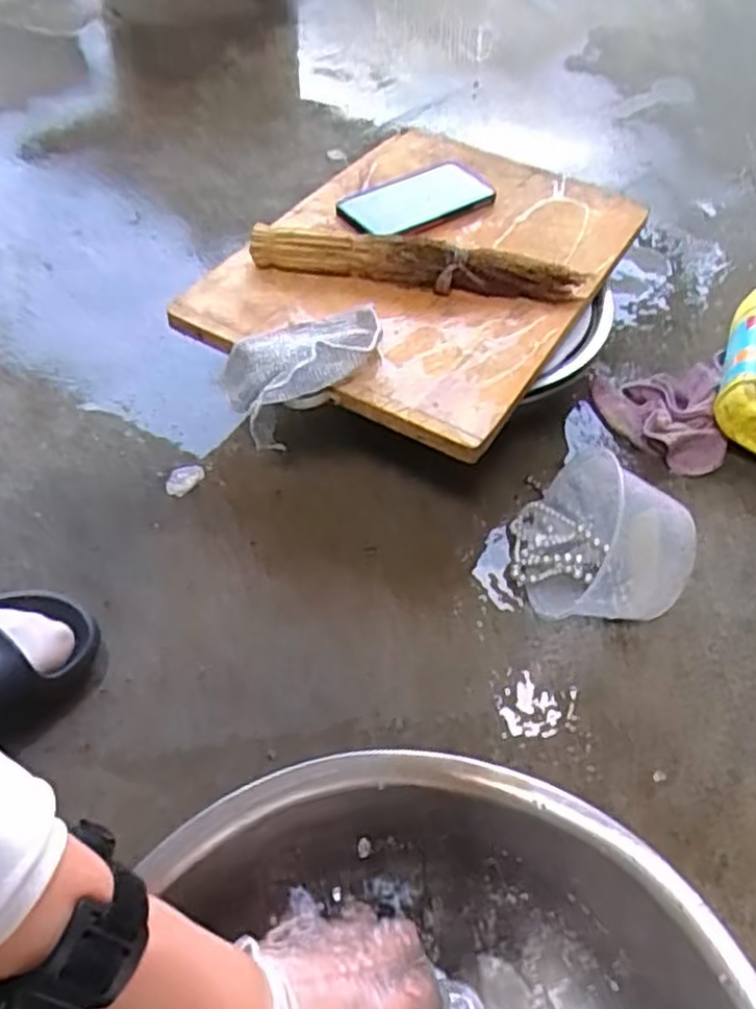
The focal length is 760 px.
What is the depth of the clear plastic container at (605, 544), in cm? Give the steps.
Edge pixels: (512, 532), (696, 532)
Actual span across the line of sight: about 15.6 cm
Span in pixels = 696 - 512 = 184 px
Depth = focal length * actual span / span in pixels = 760 * 15.6 / 184 = 64.4 cm
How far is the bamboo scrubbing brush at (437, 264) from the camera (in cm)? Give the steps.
Edge pixels: (248, 238), (581, 287)
Actual span across the line of sight: about 32.3 cm
Span in pixels = sqrt((581 - 248)^2 + (287 - 238)^2) = 337 px
Depth = focal length * actual span / span in pixels = 760 * 32.3 / 337 = 72.8 cm
